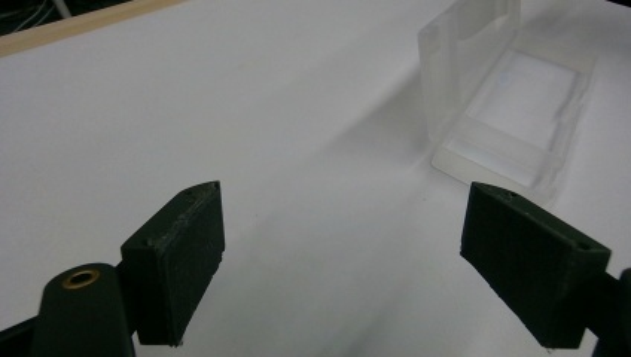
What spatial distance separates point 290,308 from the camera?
0.162m

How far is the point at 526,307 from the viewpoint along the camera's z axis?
77mm

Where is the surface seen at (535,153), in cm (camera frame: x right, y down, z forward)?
(16.3, -1.8, 23.8)

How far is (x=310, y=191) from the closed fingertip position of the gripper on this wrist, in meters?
0.096

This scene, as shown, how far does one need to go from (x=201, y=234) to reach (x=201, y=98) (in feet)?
0.689

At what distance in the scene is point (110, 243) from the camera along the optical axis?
18.1 cm

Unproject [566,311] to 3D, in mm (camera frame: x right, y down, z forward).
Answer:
(54, 29, 69)

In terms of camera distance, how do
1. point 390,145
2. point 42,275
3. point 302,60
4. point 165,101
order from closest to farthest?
1. point 42,275
2. point 390,145
3. point 165,101
4. point 302,60

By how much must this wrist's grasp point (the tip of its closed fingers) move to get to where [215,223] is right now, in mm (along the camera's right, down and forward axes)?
(-37, 5, -25)

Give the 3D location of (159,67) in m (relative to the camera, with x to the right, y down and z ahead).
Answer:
(-0.141, -0.101, 0.290)

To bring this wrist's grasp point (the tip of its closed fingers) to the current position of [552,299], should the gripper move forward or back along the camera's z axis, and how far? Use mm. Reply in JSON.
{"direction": "back", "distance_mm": 43}

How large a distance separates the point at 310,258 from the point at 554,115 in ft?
0.791

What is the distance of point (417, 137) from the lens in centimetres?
24.4

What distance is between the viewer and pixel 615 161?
0.236 m

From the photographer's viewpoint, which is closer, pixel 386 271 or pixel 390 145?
pixel 386 271

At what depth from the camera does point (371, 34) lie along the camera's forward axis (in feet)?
1.125

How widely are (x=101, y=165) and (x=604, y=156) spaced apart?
1.181ft

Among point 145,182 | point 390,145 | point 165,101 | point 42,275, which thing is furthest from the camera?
point 165,101

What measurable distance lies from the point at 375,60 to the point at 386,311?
0.775 feet

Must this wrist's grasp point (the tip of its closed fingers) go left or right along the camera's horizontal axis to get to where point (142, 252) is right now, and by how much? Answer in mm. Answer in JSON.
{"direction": "left", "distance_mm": 44}

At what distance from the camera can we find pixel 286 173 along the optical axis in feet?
0.713

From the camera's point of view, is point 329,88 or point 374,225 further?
point 329,88

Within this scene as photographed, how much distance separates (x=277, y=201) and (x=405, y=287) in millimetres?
89

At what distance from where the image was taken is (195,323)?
0.512 feet

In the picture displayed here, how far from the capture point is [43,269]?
17.0 centimetres

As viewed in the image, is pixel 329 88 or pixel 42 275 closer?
pixel 42 275

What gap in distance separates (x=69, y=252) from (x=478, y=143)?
27.5 cm
